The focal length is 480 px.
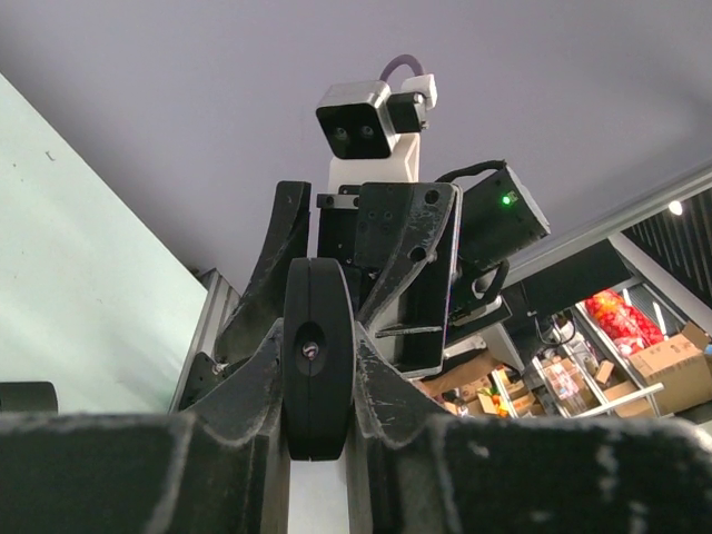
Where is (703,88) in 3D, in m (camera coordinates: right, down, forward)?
(0.533, -0.274, 0.762)

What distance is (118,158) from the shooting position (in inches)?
29.24

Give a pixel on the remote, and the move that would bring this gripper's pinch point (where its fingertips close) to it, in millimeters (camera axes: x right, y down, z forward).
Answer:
(317,379), offset (4, 1, -63)

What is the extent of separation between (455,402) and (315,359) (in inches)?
161.37

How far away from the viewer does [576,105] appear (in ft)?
2.492

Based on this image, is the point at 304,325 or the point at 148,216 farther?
the point at 148,216

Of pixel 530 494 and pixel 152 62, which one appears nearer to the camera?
pixel 530 494

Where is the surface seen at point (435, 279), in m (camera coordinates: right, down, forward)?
(0.042, 0.007, 0.260)

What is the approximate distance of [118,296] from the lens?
614 millimetres

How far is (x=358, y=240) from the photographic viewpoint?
11.21 inches

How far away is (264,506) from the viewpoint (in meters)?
0.060

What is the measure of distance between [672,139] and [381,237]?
749 mm

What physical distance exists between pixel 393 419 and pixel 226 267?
83.1 cm

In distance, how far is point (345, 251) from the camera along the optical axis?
1.001 feet

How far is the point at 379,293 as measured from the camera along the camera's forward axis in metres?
0.231

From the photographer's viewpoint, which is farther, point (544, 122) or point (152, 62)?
point (544, 122)

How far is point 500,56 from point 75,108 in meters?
0.640

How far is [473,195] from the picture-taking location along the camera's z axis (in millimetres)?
328
